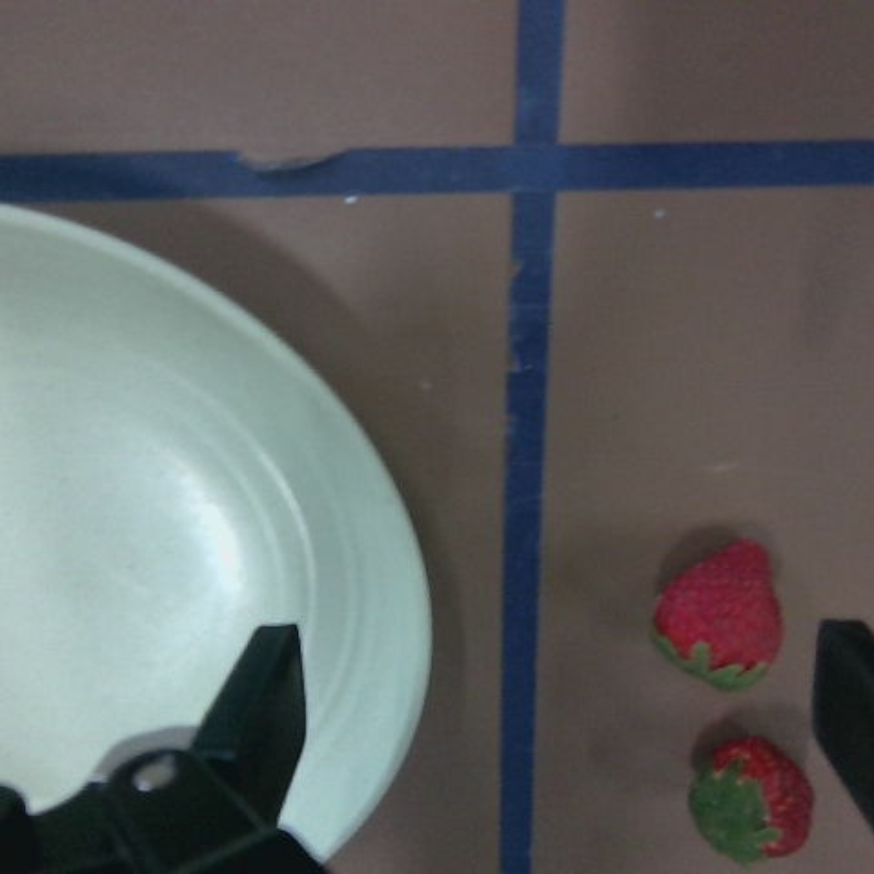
(1) What two moves in the plane perpendicular to the gripper's axis would put the TCP in line with the plate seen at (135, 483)?
Solution: That's 98 mm left and 18 mm up.
(2) how far ahead of the gripper tips is the plate along its axis
Solution: The plate is 45 mm ahead.
